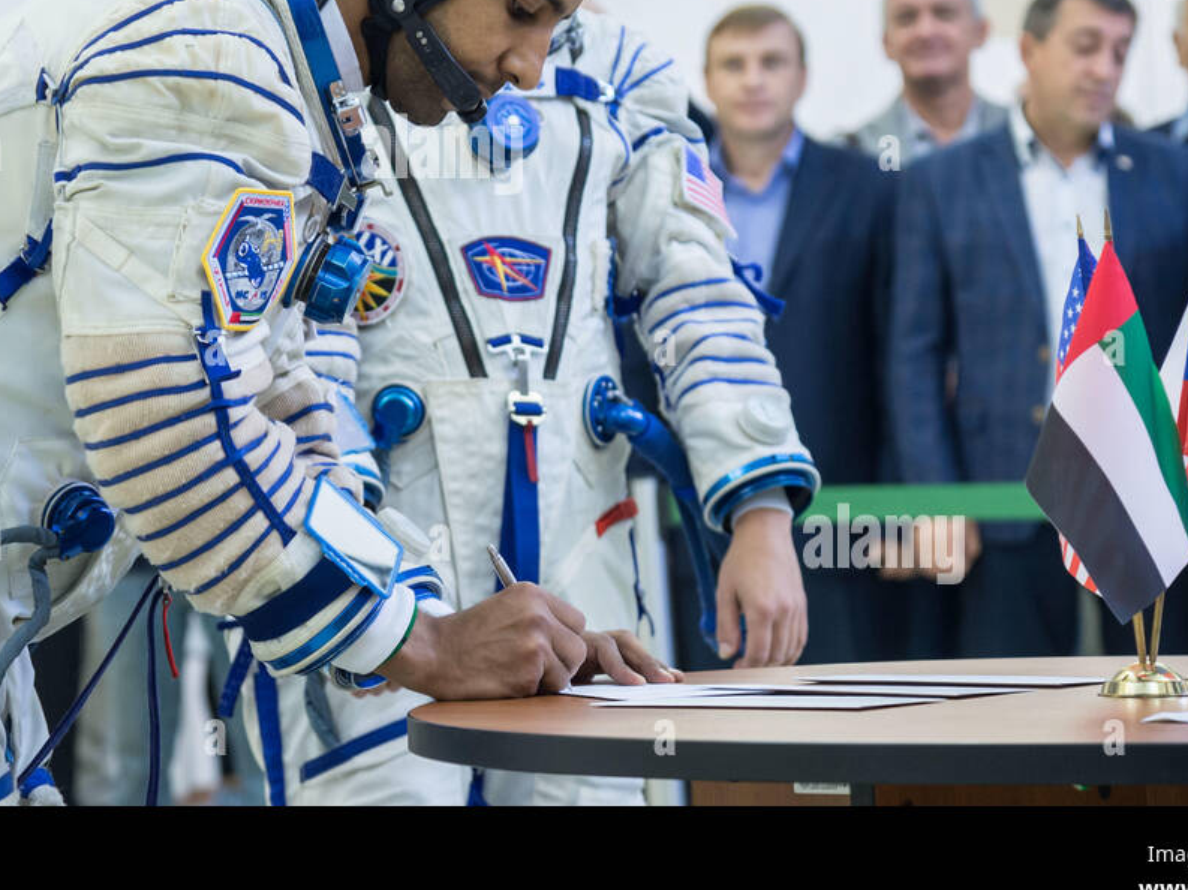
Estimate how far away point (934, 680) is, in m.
2.053
